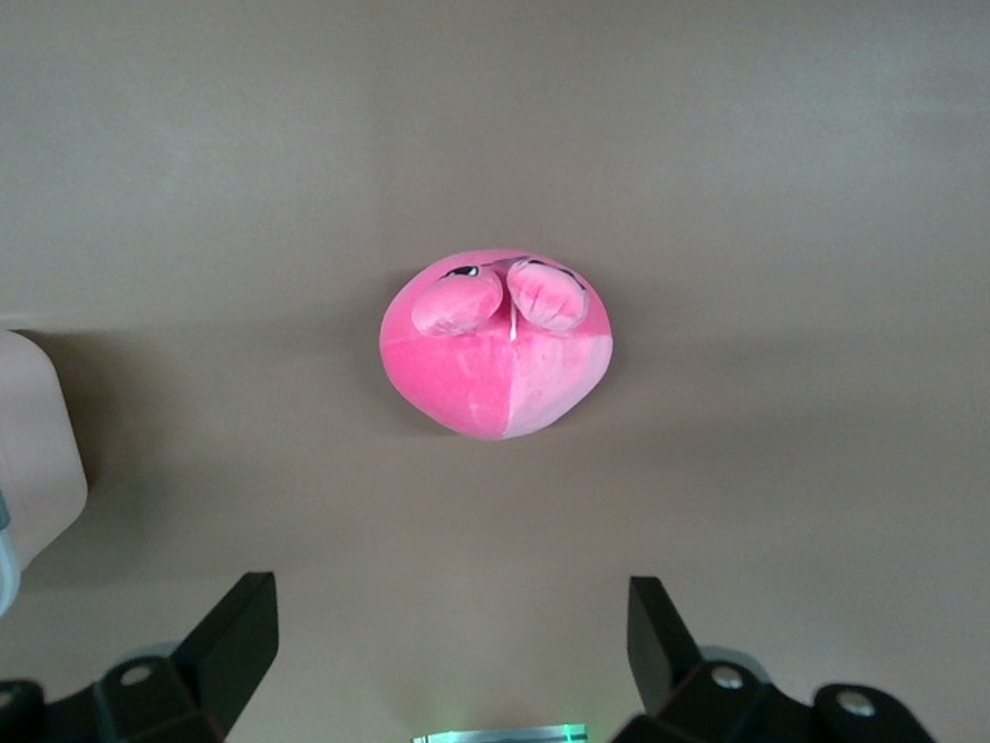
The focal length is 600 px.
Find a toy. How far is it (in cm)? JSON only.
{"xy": [497, 339], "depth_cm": 39.5}
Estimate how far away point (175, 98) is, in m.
0.497
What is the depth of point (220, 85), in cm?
49.6
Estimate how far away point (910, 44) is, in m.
0.505
